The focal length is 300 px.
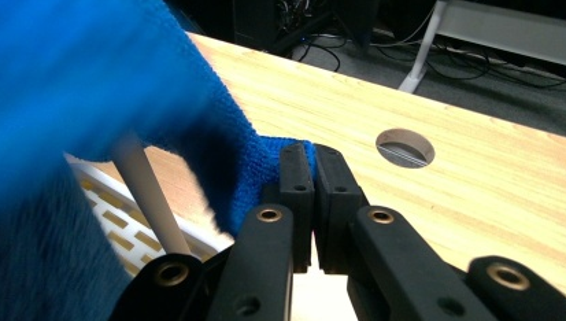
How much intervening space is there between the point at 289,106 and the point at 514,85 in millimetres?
1626

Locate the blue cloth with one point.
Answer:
[76, 82]

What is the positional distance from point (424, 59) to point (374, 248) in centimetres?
151.7

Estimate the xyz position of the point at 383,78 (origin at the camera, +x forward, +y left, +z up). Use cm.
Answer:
(147.1, -49.6, 40.4)

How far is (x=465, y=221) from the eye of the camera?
20.9 cm

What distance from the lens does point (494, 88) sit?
4.674ft

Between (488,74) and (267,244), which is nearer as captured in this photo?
(267,244)

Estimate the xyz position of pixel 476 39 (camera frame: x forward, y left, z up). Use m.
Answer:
(1.231, -0.808, 0.507)

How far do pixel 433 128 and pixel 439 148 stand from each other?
2.8cm

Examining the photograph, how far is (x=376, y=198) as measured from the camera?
223mm

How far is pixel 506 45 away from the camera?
1188 mm

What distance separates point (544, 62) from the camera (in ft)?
4.729

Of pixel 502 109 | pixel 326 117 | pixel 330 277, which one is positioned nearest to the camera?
pixel 330 277

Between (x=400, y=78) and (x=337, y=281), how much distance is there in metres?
1.480

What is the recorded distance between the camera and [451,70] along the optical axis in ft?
5.021

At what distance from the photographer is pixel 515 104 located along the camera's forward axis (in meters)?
1.336

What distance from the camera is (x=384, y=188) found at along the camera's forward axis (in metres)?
0.229

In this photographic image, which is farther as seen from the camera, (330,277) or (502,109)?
(502,109)
